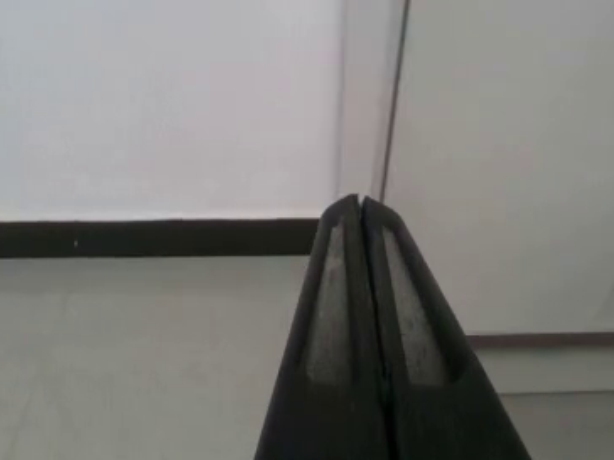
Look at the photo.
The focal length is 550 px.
(1) What's the range from the camera to pixel 491,339?
Solution: 67 cm
(2) Compute the depth of pixel 464,68 in camera coordinates.
Solution: 35 cm
(3) So how far away from us is pixel 198,203 in this picture?
Solution: 71 cm
(4) Need depth of pixel 83,319 from the camera.
Solution: 69 cm
